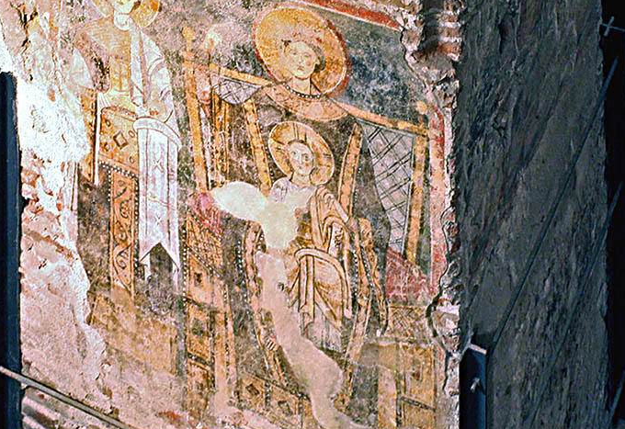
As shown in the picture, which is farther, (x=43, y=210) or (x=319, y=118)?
(x=43, y=210)

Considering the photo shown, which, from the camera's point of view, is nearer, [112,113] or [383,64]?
[383,64]

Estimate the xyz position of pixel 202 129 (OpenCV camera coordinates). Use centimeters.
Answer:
(-32, -25, 341)

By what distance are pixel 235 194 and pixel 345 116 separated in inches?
18.8

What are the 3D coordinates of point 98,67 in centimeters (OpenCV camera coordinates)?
(-66, -45, 360)

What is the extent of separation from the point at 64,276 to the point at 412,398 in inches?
53.7

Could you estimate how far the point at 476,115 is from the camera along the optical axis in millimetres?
3042

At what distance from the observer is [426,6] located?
9.41 feet

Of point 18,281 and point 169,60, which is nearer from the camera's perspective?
point 169,60

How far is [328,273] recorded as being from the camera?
3273 millimetres

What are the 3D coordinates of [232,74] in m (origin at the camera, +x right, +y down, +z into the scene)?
(-0.22, -0.39, 3.28)

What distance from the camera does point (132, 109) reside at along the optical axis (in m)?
3.57

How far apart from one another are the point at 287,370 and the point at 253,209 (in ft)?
1.62

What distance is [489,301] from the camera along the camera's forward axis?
10.8ft

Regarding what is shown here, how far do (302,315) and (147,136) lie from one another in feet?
2.40

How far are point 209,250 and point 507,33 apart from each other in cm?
108

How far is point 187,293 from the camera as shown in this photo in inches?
143

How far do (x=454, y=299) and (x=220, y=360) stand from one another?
88 centimetres

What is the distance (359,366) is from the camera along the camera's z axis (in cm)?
331

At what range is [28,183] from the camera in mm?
3992

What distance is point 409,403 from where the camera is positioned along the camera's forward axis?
10.7 feet
